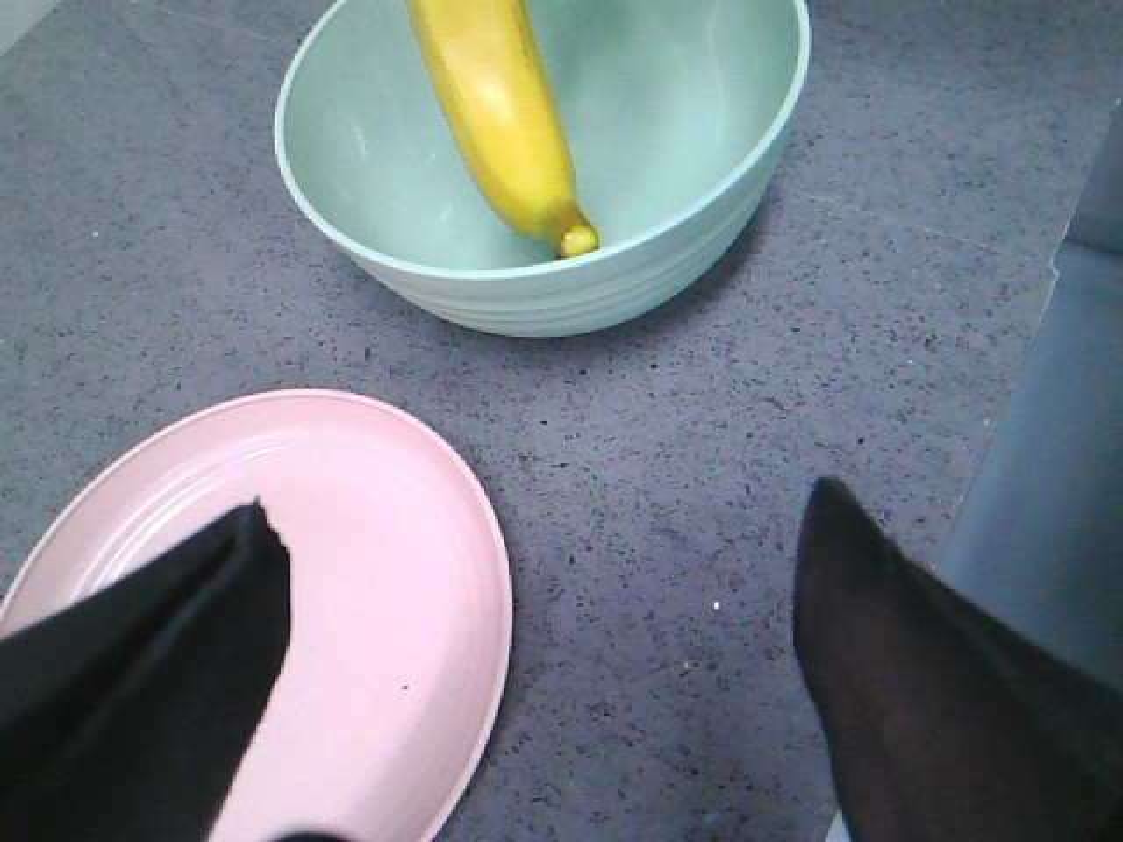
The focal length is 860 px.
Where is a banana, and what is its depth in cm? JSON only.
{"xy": [478, 44], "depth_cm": 31.8}
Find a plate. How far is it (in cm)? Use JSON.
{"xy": [369, 744], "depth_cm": 29.2}
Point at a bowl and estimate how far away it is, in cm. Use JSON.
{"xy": [676, 92], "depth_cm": 37.8}
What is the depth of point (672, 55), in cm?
37.4
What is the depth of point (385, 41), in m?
0.366
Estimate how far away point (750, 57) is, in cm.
33.5
